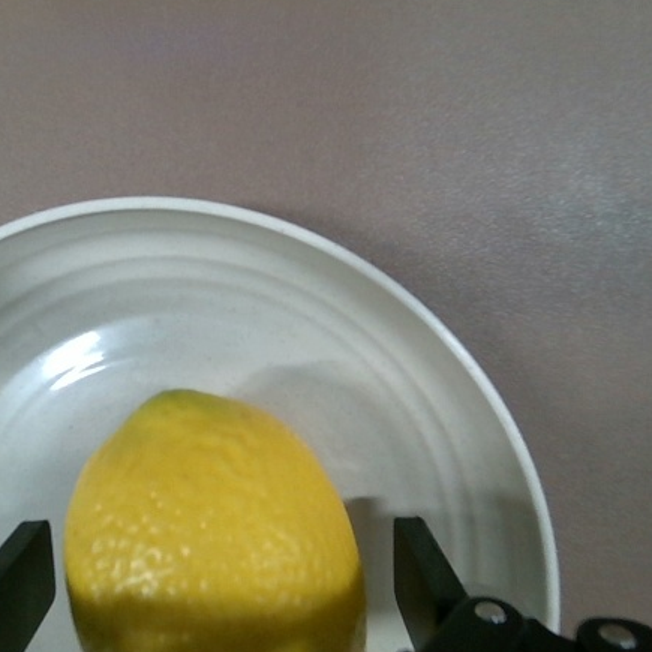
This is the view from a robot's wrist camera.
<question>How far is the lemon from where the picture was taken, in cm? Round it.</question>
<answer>10</answer>
